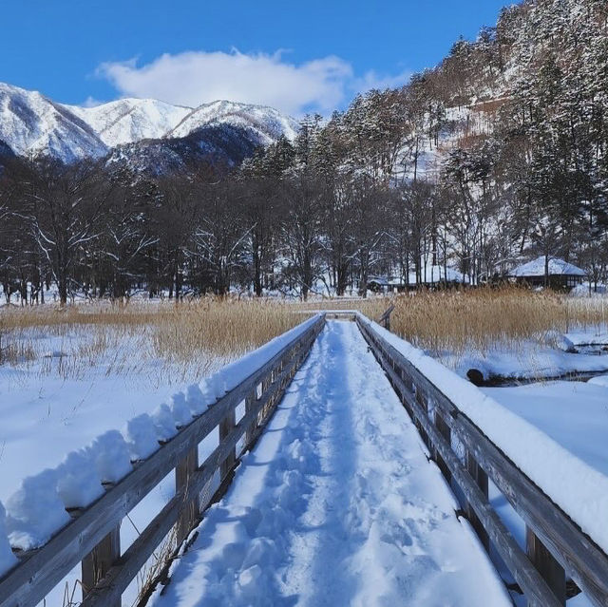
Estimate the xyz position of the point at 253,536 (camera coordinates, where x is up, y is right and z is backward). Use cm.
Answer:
(-136, -30, -254)

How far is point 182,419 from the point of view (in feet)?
7.78

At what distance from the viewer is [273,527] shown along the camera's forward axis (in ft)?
8.67

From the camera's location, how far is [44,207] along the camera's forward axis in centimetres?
2519

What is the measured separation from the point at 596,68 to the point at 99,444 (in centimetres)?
6200

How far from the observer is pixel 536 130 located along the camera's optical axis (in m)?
53.2

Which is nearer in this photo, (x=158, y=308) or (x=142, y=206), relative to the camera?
(x=158, y=308)

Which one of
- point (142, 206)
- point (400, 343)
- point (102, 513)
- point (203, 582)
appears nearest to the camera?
point (102, 513)

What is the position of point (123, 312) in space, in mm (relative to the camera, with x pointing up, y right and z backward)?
(-265, -5028, -12117)

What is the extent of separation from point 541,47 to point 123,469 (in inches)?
3468

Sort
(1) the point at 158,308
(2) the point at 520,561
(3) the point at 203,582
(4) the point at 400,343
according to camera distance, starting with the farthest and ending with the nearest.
(1) the point at 158,308
(4) the point at 400,343
(3) the point at 203,582
(2) the point at 520,561

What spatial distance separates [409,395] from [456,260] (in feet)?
185

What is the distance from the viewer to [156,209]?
129ft

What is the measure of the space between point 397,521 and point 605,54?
6065cm

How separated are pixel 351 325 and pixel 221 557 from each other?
57.3 feet

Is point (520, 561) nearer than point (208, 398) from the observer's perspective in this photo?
Yes

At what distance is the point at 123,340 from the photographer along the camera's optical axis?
9.92 metres

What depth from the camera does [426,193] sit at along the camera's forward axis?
138 feet

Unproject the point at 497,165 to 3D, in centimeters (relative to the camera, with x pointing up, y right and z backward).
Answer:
(1797, 2522, -5659)

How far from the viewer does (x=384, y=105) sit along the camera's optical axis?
77688 mm

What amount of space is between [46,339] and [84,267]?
33452mm

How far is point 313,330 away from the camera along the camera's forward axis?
12.3 metres

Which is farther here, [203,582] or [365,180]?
[365,180]
